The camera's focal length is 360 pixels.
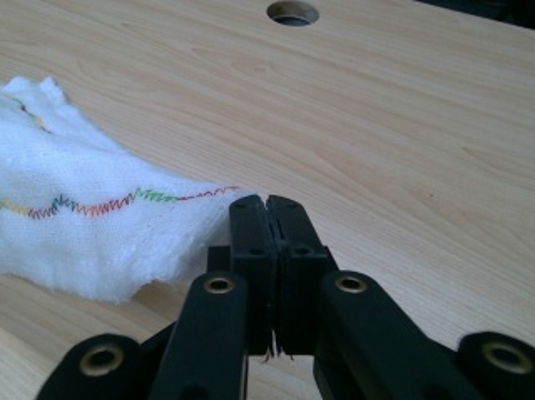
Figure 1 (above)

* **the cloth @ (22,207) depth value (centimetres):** 11
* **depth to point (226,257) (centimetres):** 8
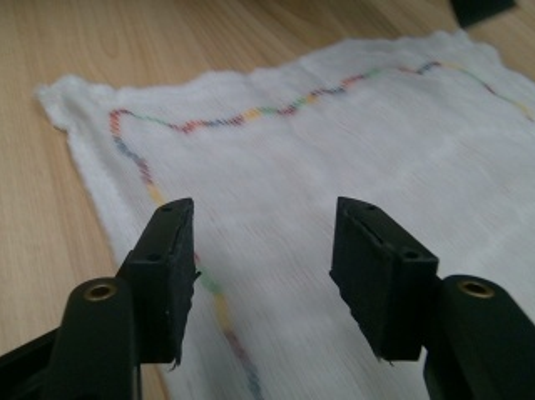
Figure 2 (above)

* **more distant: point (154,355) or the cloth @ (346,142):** cloth @ (346,142)
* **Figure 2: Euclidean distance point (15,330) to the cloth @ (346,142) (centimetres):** 16
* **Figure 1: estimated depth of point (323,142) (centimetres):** 25
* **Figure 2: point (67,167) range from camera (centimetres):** 15
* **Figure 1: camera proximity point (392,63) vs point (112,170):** point (112,170)
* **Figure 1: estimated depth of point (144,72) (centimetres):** 28
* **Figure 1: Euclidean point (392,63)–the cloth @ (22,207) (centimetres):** 29
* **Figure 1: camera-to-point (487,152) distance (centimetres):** 26
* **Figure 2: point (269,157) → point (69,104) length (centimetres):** 10
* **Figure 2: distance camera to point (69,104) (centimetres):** 17
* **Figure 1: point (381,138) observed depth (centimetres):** 26
